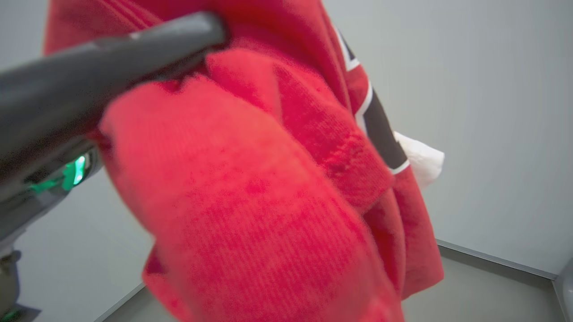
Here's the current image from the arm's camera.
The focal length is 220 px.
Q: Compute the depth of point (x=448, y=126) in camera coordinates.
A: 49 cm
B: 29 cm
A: A
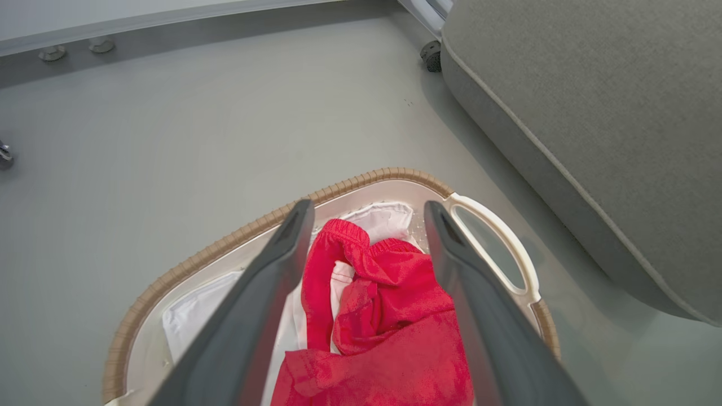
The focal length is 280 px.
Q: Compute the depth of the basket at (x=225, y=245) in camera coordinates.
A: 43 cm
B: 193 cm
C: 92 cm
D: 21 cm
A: D
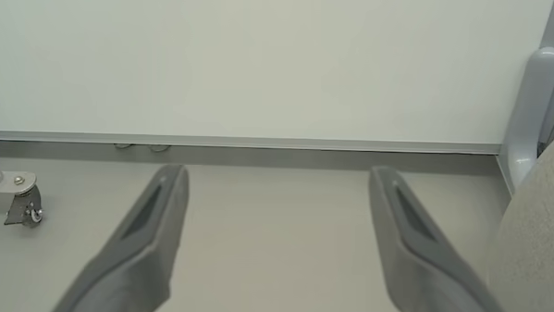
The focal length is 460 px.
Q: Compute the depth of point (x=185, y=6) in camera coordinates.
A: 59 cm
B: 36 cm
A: A
